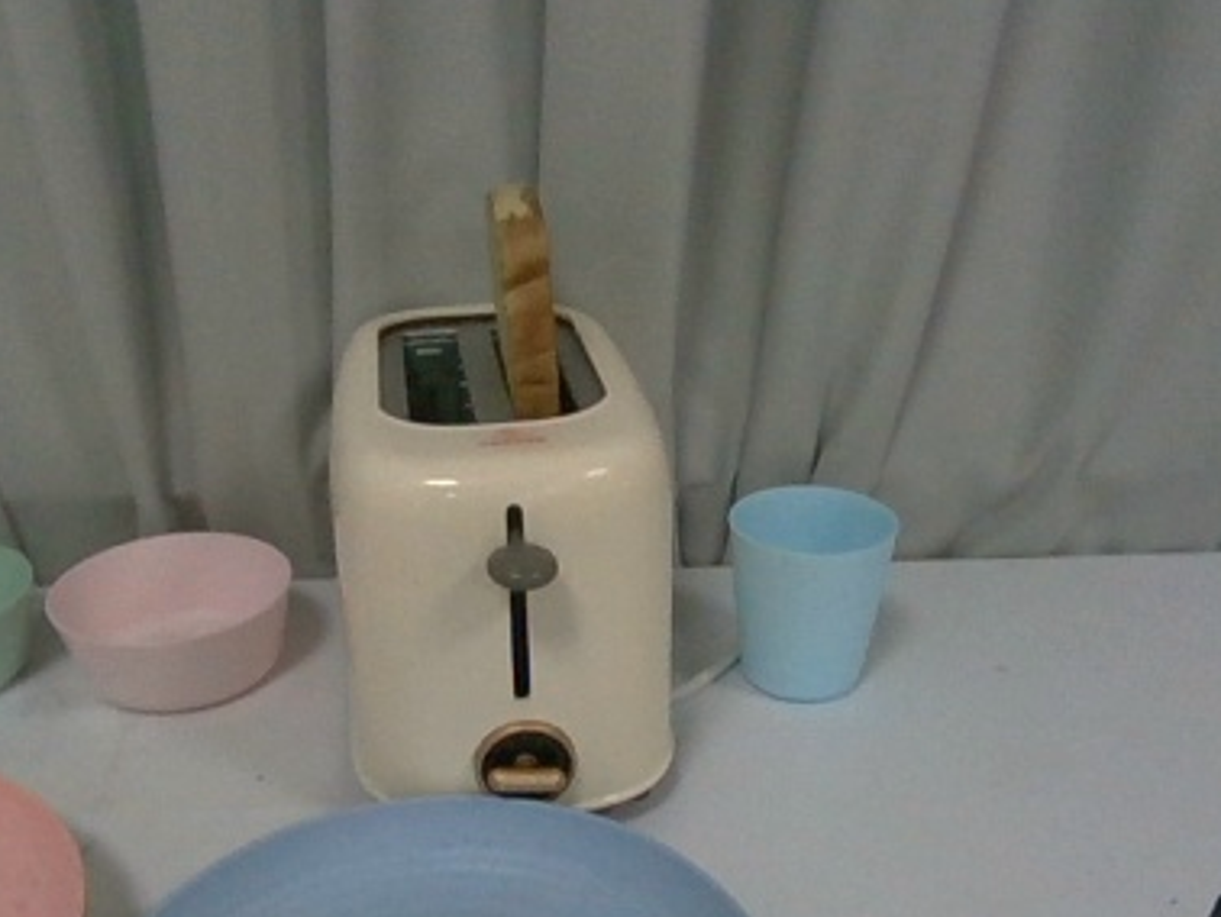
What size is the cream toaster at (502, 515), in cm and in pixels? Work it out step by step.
True size ≈ 18.5 cm
Endpoints: (502, 366), (502, 792)
Size in the image = 792 - 366 = 426 px
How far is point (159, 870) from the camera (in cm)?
52.5
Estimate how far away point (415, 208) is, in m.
0.61
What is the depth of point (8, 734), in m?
0.61
